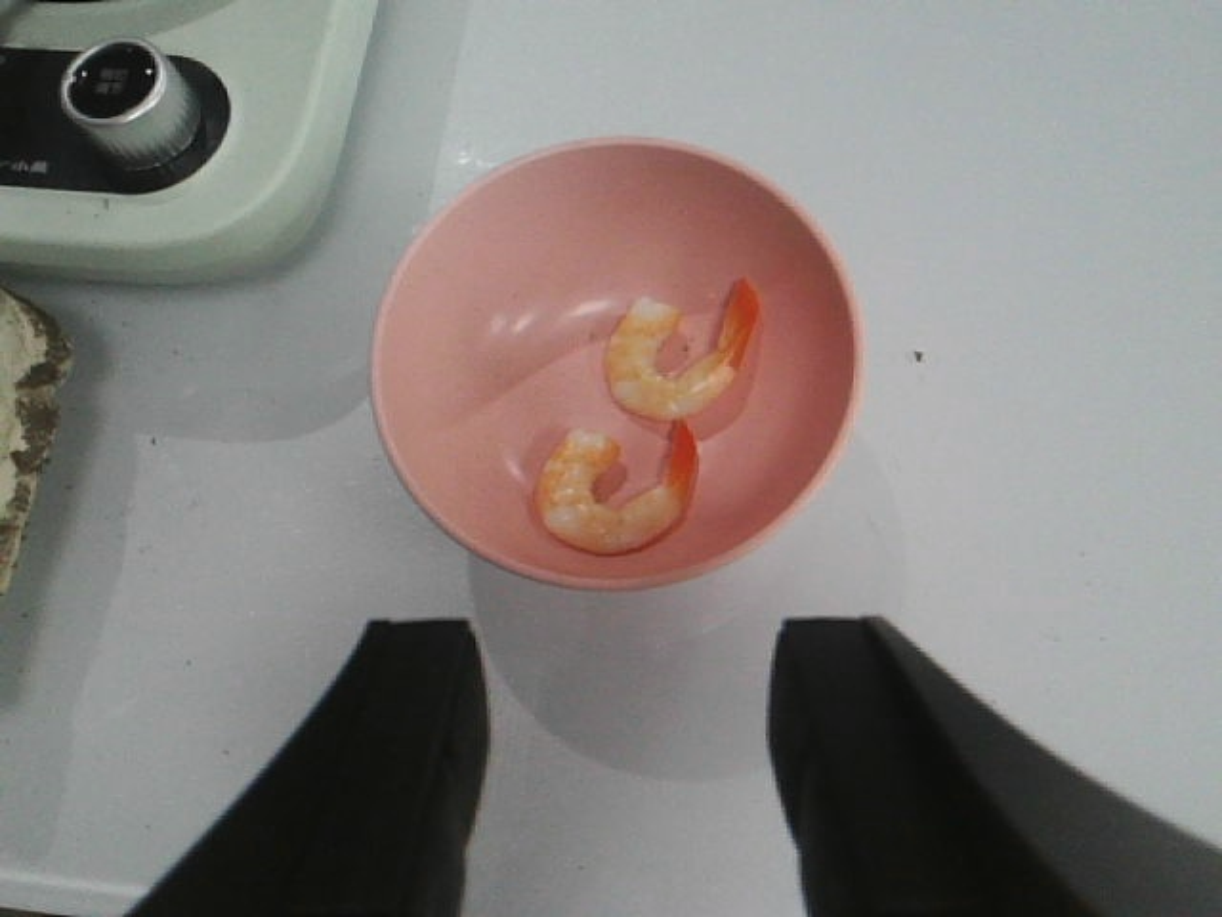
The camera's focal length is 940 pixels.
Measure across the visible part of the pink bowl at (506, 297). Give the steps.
Real size ~ 13.2 cm
Edges: (373, 363), (858, 363)
Size in the image = 858 - 373 = 485 px
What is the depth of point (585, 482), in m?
0.288
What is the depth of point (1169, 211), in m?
0.329
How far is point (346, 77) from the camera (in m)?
0.310
